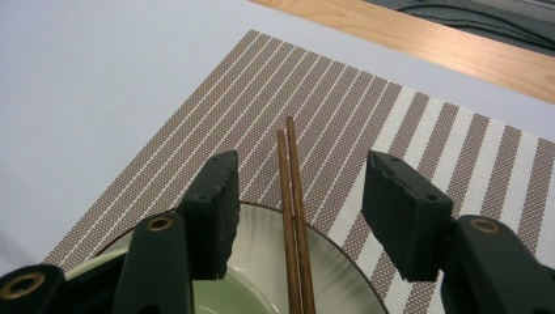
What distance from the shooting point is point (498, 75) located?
254mm

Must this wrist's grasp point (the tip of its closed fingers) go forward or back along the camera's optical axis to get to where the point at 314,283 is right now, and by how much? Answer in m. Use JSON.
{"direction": "forward", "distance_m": 0.047}

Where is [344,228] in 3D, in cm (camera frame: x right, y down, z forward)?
(4.4, 4.7, 18.5)

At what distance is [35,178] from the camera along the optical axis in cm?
21.4

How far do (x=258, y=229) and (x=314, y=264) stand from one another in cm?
3.7

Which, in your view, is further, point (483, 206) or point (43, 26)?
point (43, 26)

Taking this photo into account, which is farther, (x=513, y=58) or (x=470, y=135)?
(x=513, y=58)

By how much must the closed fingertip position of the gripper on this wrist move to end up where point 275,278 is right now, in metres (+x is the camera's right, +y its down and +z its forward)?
(-0.009, 0.062, 0.048)

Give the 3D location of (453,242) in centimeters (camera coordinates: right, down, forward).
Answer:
(4.0, 2.0, 6.4)

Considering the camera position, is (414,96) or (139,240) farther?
(414,96)

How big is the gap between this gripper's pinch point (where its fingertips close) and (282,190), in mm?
68

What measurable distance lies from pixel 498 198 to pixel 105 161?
28.2cm

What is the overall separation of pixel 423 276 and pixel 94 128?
0.824ft

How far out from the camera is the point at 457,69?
257mm

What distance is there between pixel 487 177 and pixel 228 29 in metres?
0.252

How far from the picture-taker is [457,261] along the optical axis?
63mm

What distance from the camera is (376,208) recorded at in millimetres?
87

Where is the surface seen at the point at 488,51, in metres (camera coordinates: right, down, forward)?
(0.204, -0.100, 0.271)

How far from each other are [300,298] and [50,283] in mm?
127

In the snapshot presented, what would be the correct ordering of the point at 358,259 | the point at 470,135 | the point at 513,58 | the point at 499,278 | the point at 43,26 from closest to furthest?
1. the point at 499,278
2. the point at 358,259
3. the point at 470,135
4. the point at 513,58
5. the point at 43,26

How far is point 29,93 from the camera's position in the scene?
253 mm

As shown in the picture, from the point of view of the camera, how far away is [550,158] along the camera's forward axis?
200 mm

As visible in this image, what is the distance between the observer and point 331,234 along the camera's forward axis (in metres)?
0.183

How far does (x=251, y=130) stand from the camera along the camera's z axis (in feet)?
0.731

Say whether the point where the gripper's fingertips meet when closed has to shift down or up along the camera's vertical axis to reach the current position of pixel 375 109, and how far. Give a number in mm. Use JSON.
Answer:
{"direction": "up", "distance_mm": 44}

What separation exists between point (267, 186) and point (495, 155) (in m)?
0.165

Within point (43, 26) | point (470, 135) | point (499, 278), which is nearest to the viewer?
point (499, 278)
